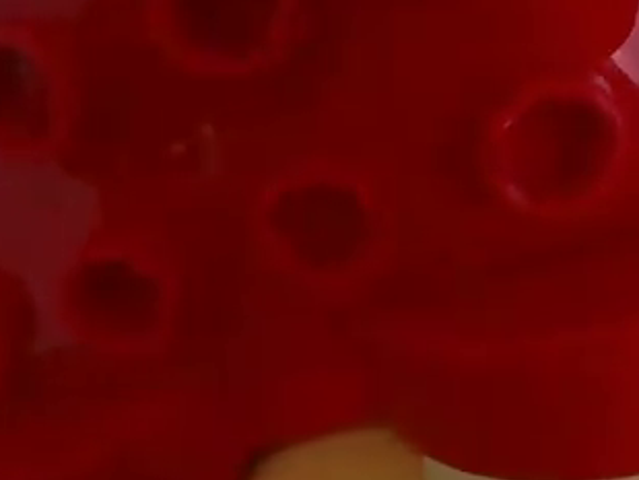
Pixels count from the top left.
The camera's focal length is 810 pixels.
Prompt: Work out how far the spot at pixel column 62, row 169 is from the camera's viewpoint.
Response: I'd estimate 62 mm.

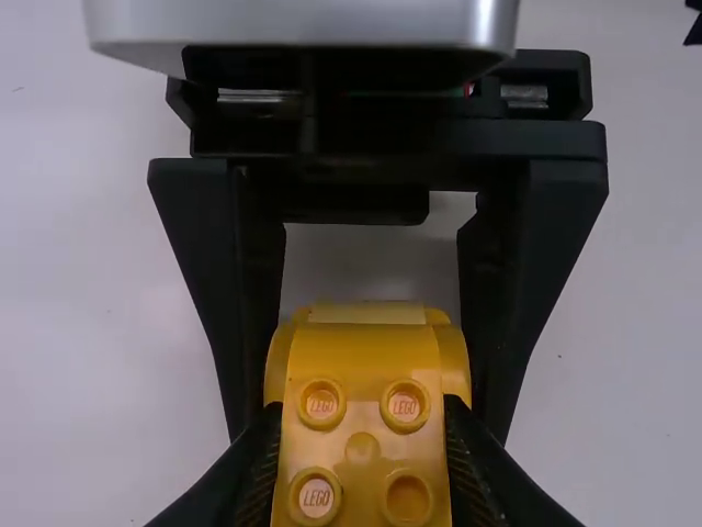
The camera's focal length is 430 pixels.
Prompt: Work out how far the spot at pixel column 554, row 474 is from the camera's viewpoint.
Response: I'd estimate 128 mm.

